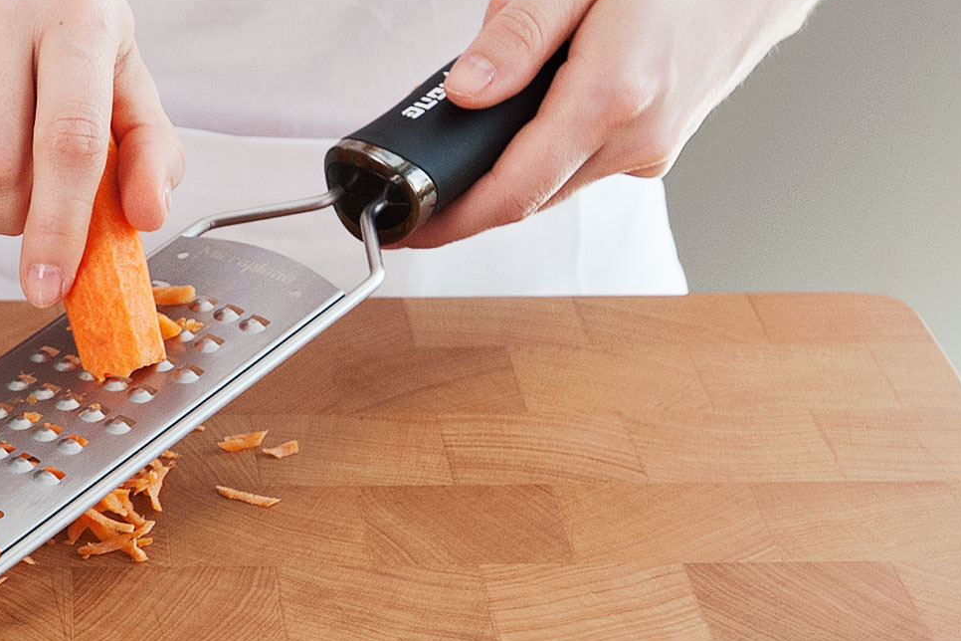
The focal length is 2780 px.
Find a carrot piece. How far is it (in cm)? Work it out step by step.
Pixel: (113, 289)
Endpoints: (107, 144), (117, 374)
Span in pixels = sqrt((117 - 107)^2 + (374 - 144)^2) = 230 px
Real span ≈ 7.4 cm
Distance = focal length * real span / span in pixels = 2780 * 7.4 / 230 = 89.4 cm
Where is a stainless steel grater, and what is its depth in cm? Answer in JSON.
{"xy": [130, 422], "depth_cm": 88.8}
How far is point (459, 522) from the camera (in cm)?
92.3
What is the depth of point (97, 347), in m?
0.900
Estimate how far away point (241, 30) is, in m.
1.144
